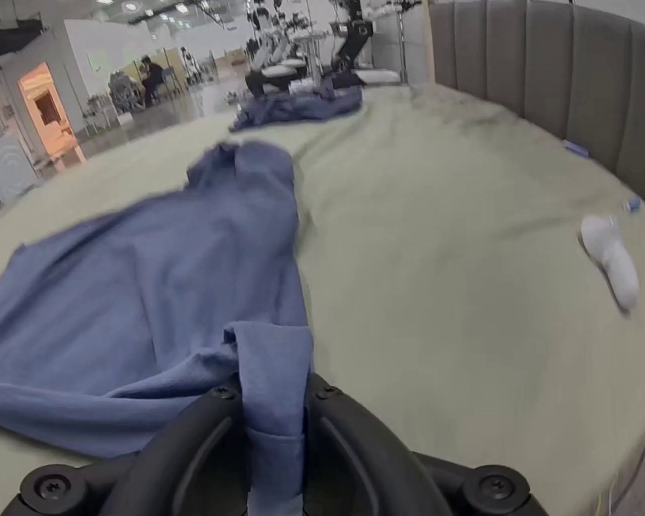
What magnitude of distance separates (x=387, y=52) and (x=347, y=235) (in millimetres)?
3876

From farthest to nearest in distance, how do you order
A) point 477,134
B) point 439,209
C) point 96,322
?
1. point 477,134
2. point 439,209
3. point 96,322

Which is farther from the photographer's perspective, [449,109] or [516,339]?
[449,109]

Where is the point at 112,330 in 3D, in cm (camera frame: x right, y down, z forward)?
(-20.2, 7.2, 21.9)

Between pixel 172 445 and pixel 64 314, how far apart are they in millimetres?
316

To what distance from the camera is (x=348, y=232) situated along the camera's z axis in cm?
30.7

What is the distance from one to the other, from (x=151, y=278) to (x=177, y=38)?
23.880 feet

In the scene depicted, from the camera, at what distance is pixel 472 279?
0.245 metres

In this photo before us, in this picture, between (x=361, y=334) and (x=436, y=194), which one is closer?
(x=361, y=334)

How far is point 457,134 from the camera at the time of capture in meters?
0.513

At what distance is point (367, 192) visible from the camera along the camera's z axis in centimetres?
36.5

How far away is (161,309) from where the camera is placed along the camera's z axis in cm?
23.1

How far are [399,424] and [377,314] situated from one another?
91 millimetres

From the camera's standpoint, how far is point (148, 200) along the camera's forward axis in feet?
1.328

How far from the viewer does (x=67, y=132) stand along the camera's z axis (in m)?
4.425

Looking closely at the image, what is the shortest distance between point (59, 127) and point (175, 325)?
25.898 ft

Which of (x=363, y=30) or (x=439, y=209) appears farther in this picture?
(x=363, y=30)

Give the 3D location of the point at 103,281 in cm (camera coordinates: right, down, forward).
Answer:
(-26.3, 2.9, 27.4)

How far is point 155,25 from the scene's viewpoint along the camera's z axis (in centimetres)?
424.3

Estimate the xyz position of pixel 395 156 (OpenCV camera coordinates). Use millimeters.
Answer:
(123, -164, 444)

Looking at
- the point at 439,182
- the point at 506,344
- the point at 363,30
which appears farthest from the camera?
the point at 363,30

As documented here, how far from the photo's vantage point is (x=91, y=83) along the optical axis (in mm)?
4154

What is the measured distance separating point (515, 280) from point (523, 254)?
4.5 cm
